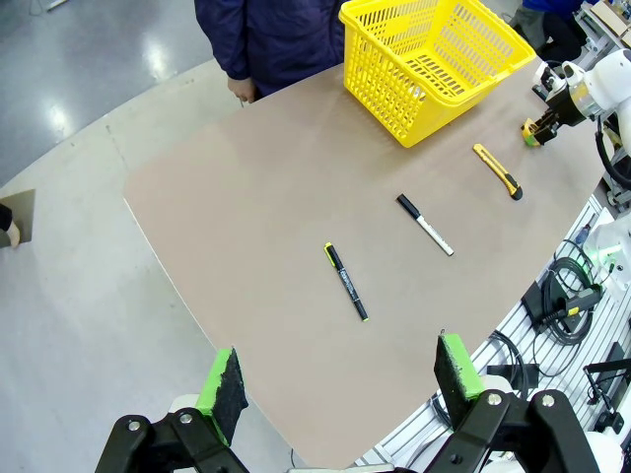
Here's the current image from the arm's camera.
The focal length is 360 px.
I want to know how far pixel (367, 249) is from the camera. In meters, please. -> Around 0.571 m.
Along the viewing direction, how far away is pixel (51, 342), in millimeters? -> It's 1189 mm away.
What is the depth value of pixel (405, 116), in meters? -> It's roughly 0.566 m from the lens.
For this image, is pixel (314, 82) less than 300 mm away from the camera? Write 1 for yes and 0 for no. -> 0
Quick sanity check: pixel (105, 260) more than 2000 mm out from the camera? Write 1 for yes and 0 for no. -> 0
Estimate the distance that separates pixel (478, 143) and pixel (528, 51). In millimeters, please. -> My estimate is 232 mm.
